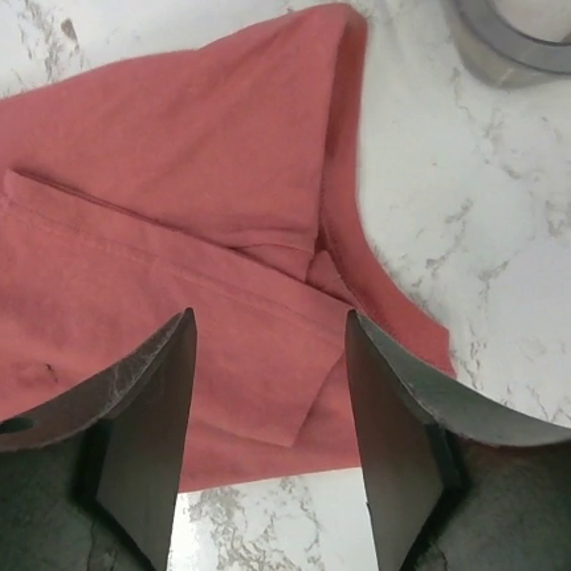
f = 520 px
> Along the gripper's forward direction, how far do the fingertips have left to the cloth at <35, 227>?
109 mm
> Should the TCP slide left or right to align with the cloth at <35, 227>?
left
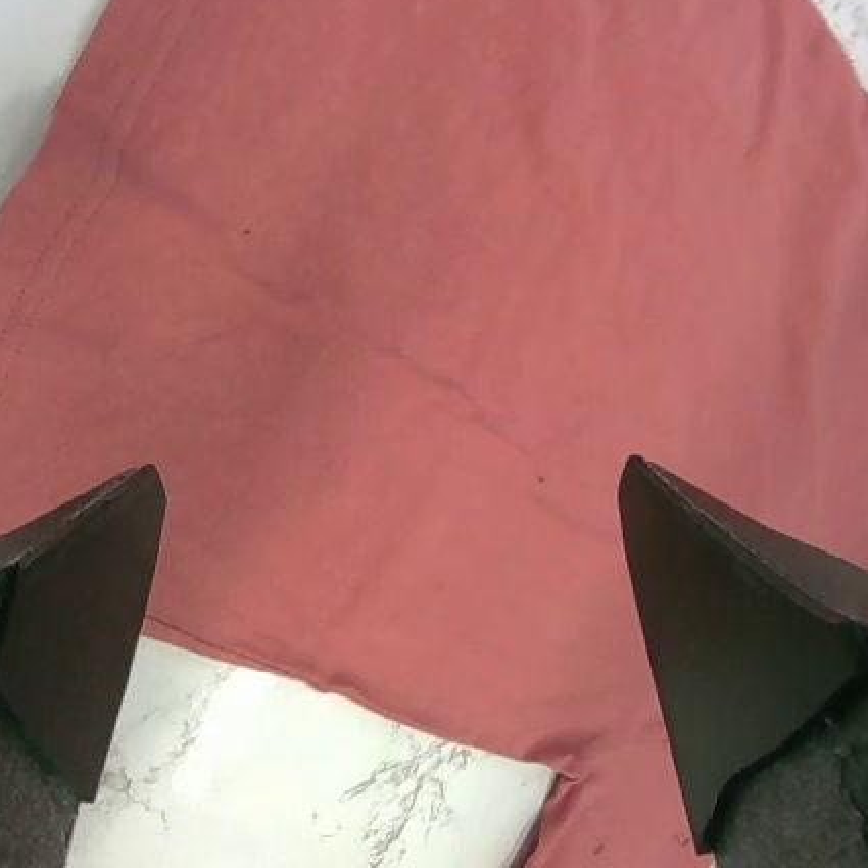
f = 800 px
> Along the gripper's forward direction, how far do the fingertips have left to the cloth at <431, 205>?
174 mm
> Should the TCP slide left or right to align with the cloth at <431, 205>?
right
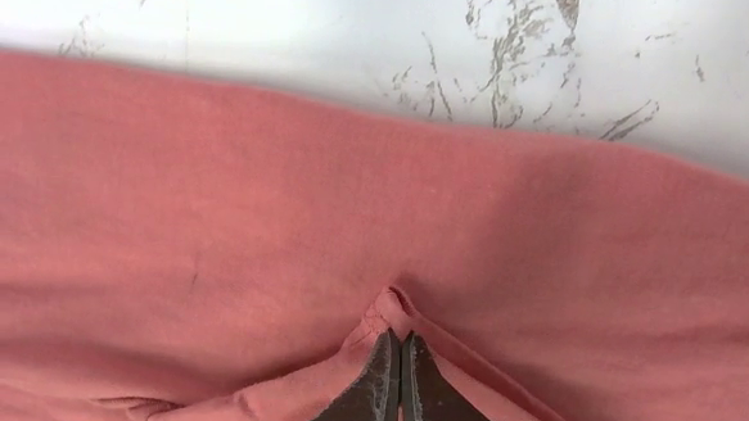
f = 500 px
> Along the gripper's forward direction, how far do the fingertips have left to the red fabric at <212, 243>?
35 mm
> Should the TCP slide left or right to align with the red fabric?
left
